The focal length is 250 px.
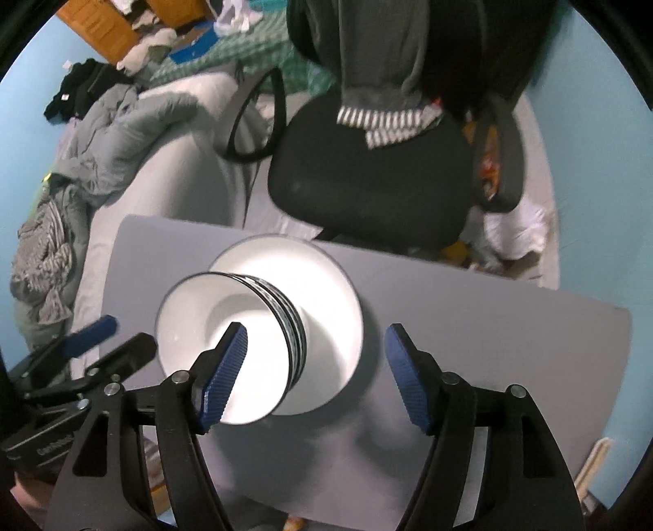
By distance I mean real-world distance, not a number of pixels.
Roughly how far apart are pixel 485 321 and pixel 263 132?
1179 millimetres

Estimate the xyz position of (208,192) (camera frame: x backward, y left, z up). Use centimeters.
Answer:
(-85.2, 41.0, 27.7)

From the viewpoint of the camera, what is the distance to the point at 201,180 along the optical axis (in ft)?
2.65

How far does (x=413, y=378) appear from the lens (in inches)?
3.31

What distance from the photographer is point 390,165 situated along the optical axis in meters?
0.49

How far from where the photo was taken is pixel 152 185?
67.9 cm

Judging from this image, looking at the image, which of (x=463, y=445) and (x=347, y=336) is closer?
(x=463, y=445)

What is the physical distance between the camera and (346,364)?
21.6cm

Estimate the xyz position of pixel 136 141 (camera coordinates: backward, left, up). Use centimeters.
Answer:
(-61.1, 61.6, 42.5)

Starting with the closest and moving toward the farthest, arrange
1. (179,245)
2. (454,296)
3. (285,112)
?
1. (454,296)
2. (179,245)
3. (285,112)

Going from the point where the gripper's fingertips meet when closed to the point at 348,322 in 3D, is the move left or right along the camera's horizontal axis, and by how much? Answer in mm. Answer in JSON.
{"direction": "right", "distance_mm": 26}

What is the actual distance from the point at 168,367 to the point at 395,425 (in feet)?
0.82

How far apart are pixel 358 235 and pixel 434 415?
458mm

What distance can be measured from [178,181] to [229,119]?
16.00 inches

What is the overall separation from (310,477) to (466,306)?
303 mm

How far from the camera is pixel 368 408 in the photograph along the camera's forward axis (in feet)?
0.83

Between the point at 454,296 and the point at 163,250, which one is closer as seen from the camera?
the point at 454,296

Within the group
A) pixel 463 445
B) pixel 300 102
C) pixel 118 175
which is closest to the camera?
pixel 463 445

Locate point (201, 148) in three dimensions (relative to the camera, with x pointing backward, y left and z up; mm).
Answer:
(-764, 417, 424)

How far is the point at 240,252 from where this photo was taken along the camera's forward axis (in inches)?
9.66

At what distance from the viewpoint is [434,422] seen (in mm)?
65

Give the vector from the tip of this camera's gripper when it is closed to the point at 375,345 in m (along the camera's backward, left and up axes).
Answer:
(-0.128, -0.061, -0.049)

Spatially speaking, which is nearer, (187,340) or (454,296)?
(187,340)

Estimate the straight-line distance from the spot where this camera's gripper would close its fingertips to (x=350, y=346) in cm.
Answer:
9.9

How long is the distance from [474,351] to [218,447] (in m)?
0.38

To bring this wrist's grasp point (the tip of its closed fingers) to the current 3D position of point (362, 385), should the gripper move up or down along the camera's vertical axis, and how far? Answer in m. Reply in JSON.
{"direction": "down", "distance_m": 0.097}

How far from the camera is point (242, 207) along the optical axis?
1048mm
